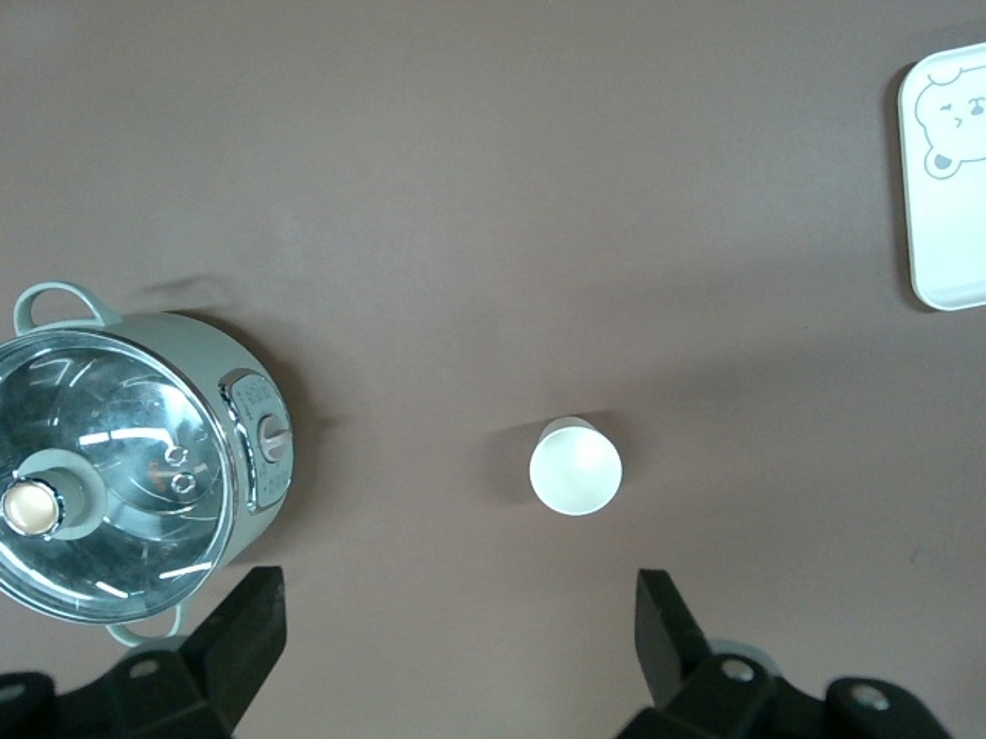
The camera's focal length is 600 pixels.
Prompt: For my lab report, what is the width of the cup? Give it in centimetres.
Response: 7.6 cm

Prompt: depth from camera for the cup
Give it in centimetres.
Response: 49.9 cm

